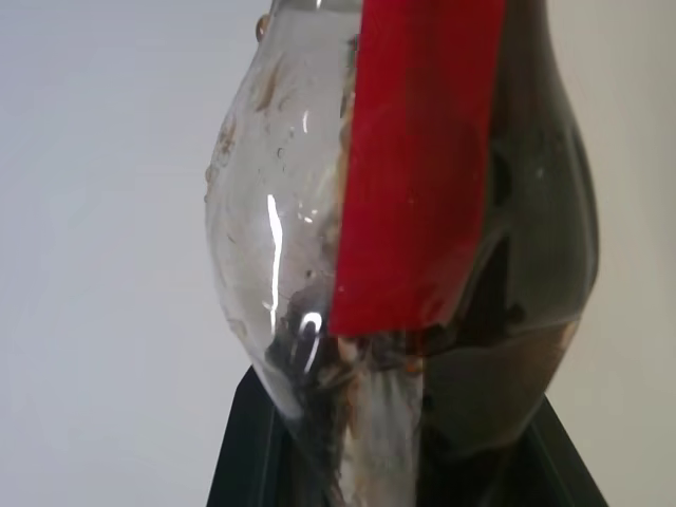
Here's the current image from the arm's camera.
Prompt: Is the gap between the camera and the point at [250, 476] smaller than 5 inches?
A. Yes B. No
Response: A

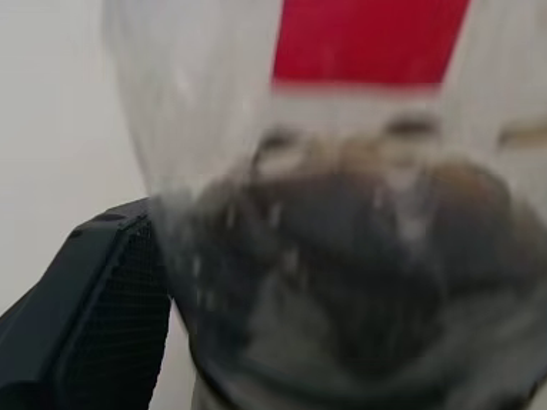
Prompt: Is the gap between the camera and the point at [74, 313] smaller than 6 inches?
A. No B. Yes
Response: B

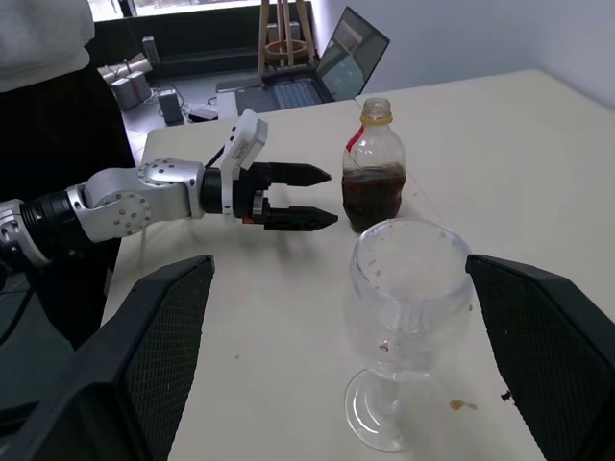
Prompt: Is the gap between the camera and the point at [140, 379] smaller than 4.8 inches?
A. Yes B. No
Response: A

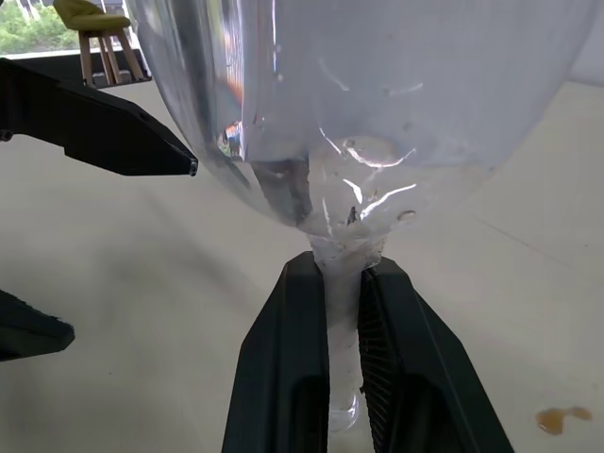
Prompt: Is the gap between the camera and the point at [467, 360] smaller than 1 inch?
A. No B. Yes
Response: A

